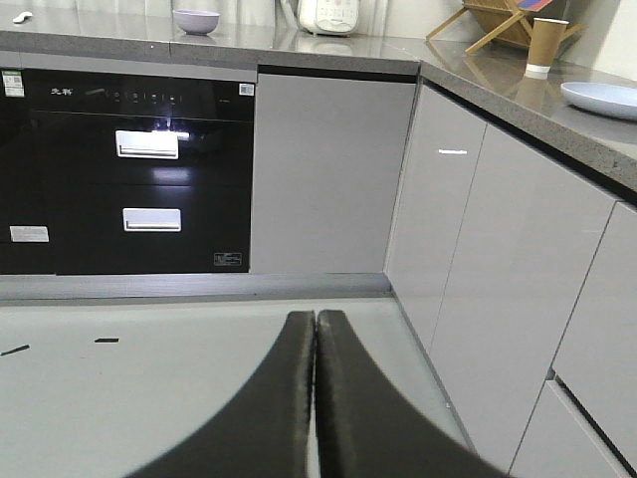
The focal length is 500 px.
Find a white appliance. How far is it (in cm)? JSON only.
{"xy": [325, 17], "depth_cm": 172.1}
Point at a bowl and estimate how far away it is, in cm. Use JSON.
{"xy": [195, 22], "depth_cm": 141.4}
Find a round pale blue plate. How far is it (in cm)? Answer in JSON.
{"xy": [607, 104], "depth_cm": 87.2}
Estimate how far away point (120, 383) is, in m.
1.323
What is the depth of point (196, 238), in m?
1.579
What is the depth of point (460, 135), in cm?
118.2
